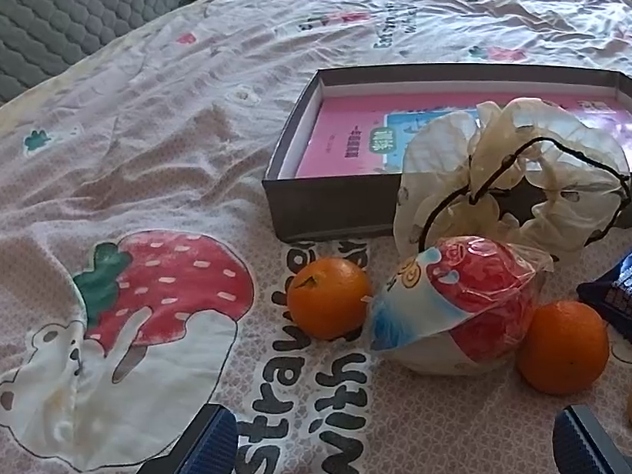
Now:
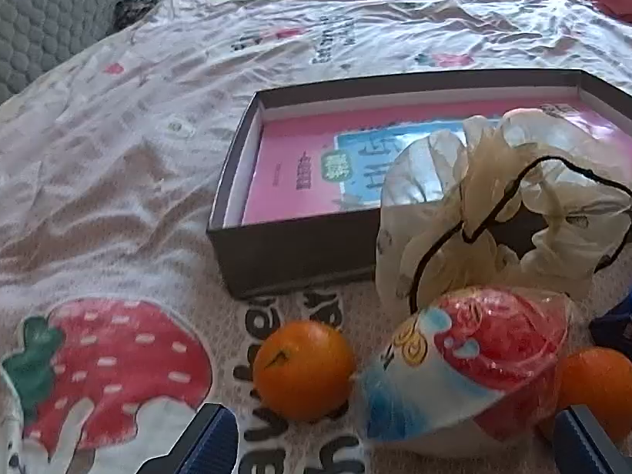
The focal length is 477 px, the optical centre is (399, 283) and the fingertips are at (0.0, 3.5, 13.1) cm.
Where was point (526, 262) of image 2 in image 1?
[525, 228]
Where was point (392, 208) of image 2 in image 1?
[414, 171]
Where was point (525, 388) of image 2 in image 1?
[491, 312]
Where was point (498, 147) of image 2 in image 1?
[506, 127]
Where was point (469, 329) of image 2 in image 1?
[453, 262]
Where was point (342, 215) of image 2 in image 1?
[375, 176]
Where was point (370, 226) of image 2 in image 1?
[394, 185]
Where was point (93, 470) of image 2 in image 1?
[144, 361]
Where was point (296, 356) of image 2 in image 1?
[323, 282]
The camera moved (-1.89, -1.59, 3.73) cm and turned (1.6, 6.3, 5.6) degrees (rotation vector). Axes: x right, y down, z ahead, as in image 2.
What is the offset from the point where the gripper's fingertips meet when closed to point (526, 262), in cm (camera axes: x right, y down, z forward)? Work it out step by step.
In image 1: (525, 228)
Lens distortion: small
With the camera's turn undone = (525, 228) rotated by (-1.6, -6.3, -5.6) degrees = (465, 233)
Disparity in x = 465 − 526 = -61 px
Pixels from centre = 465 − 399 = 66 px
Depth = (focal length × move right − pixels from centre × move ahead) ÷ disparity = (477 × (-1.89) − 66 × 3.73) ÷ (-61) = (-901.53 − 246.18) ÷ (-61) = -1147.71 ÷ (-61) = 18.8 cm
Right of the camera ≈ 5.2 cm
Down from the camera ≈ -0.9 cm
Offset = (right, down, depth) − fingertips = (5.2, -0.9, 18.8) − (0.0, 3.5, 13.1) = (5.2, -4.4, 5.7) cm
If I closed now, would that point be between the fingertips? no
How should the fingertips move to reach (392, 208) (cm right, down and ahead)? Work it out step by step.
In image 1: (414, 171)
Lens distortion: small
With the camera's turn undone = (414, 171) rotated by (-1.6, -6.3, -5.6) degrees = (351, 186)
Disparity in x = 351 − 392 = -41 px
Pixels from centre = 351 − 399 = -48 px
Depth = (focal length × move right − pixels from centre × move ahead) ÷ disparity = (477 × (-1.89) − (-48) × 3.73) ÷ (-41) = (-901.53 − (-179.04)) ÷ (-41) = -722.49 ÷ (-41) = 17.6 cm
Right of the camera = (x − centre x) × depth ÷ focal length = (392 − 399) × 17.6 ÷ 477 = -0.3 cm
Down from the camera = (y − centre y) × depth ÷ focal length = (208 − 283) × 17.6 ÷ 477 = -2.8 cm
Offset = (right, down, depth) − fingertips = (-0.3, -2.8, 17.6) − (0.0, 3.5, 13.1) = (-0.3, -6.3, 4.5) cm
If I closed now, would that point be between the fingertips? no
